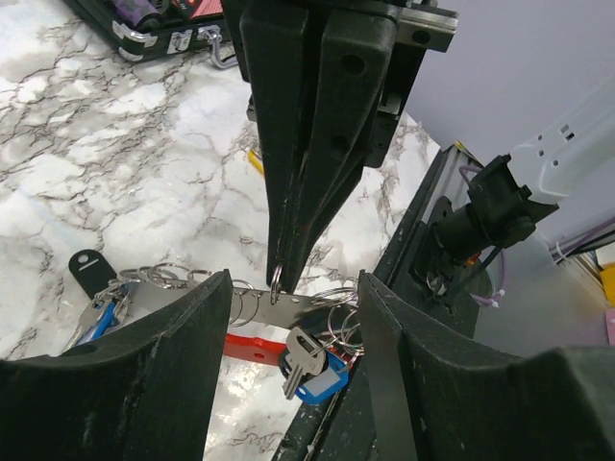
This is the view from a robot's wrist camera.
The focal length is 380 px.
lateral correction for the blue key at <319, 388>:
right
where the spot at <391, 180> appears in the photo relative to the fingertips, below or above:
above
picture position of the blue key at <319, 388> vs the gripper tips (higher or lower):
lower
